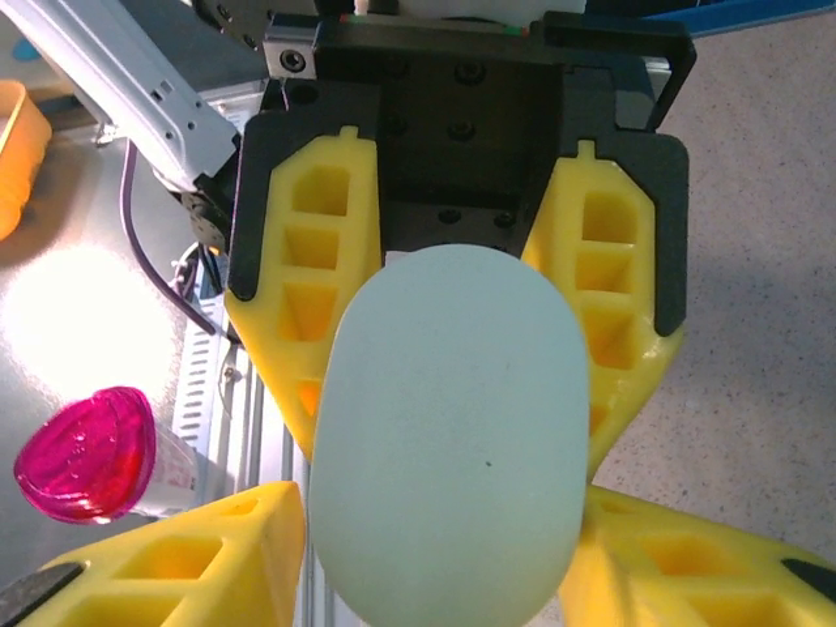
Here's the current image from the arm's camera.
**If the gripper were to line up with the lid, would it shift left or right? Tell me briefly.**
Left, that's it.

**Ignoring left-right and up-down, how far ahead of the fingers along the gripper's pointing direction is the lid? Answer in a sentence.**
I'd say 204 mm.

